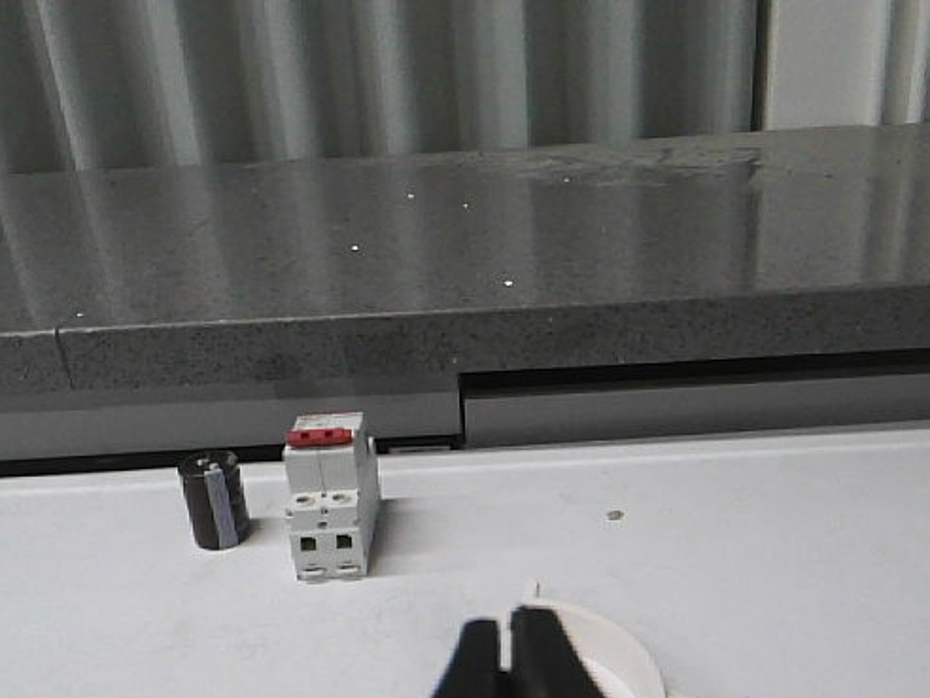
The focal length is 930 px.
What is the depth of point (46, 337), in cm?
54.0
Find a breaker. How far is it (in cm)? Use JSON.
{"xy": [327, 453], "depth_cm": 44.9}
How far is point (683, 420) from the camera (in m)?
0.580
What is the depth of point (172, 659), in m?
0.414
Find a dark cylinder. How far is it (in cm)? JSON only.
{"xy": [210, 473], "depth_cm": 47.3}
